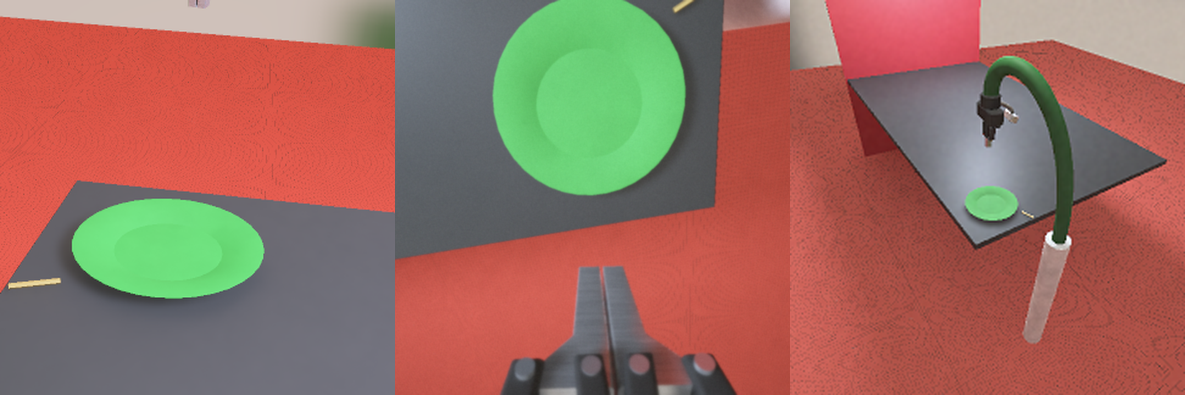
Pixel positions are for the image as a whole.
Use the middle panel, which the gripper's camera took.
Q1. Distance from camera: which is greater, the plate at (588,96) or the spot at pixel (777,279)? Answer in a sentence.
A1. When the plate at (588,96) and the spot at pixel (777,279) are compared by camera distance, the farther is the spot at pixel (777,279).

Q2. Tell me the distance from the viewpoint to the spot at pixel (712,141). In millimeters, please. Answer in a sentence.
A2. Seen from the camera, the spot at pixel (712,141) lies at a depth of 365 mm.

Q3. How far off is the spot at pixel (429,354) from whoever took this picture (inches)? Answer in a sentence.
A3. From the lens, the spot at pixel (429,354) is about 57.9 in away.

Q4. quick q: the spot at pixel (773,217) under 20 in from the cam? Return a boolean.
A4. false

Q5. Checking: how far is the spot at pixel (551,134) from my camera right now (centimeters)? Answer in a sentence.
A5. The distance between the lens and the spot at pixel (551,134) is 34.2 cm.

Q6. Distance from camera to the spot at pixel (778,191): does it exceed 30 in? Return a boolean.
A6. true

